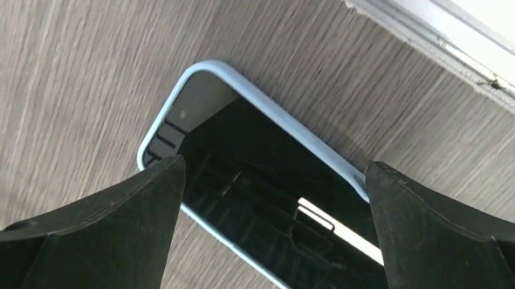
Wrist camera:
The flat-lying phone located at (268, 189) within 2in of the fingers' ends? Yes.
